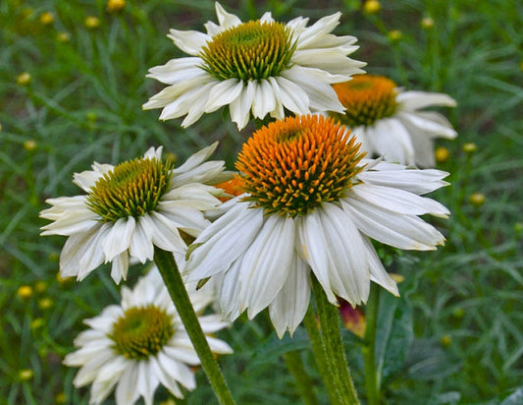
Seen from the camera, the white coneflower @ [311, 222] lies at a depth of 32.0 cm.
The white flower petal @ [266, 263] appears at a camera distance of 31.1 cm.
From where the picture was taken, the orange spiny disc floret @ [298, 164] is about 33.0 cm away.
